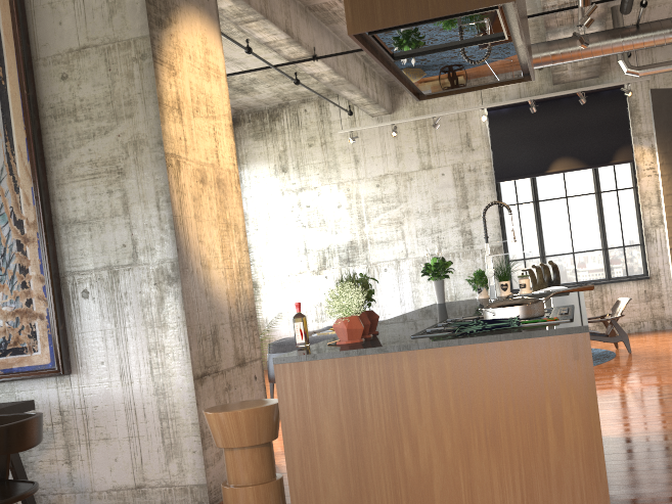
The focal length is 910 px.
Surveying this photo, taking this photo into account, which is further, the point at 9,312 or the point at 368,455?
the point at 9,312

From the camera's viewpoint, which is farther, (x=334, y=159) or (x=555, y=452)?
(x=334, y=159)

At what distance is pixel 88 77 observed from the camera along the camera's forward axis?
22.4 ft

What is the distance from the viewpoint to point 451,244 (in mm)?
17299

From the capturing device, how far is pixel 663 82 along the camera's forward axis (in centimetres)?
1635

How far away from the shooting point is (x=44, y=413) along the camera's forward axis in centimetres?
692

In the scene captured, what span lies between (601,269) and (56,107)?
1213 cm

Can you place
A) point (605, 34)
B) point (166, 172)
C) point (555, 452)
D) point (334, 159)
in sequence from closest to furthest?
point (555, 452), point (166, 172), point (605, 34), point (334, 159)

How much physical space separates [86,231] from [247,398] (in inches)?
76.4

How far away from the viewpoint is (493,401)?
3.45m

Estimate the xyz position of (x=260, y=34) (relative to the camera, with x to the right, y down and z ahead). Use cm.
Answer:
(-92, -264, 1114)

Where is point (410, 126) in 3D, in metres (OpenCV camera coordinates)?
(1.43, -2.40, 17.51)

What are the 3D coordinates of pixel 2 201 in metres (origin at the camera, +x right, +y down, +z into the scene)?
(-2.56, -0.38, 6.95)

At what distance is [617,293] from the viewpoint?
1652cm

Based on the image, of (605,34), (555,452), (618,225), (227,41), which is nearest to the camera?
(555,452)

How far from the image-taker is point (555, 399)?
133 inches

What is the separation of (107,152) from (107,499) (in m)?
2.62

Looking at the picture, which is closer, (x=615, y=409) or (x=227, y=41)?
(x=615, y=409)

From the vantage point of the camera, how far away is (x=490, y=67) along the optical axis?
468 cm

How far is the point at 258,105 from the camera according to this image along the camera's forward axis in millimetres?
18188

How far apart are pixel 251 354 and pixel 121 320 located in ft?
4.66

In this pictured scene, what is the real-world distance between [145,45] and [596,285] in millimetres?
11860

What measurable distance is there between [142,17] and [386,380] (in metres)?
4.18
